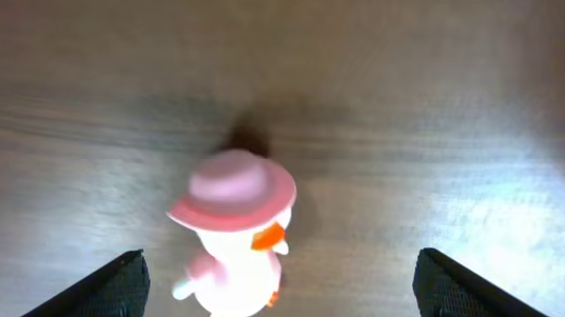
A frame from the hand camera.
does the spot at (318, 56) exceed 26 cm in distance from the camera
no

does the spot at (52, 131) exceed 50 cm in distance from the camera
no

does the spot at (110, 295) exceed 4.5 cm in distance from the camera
yes

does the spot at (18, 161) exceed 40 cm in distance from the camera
no

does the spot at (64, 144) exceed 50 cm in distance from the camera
no

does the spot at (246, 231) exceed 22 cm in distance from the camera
no

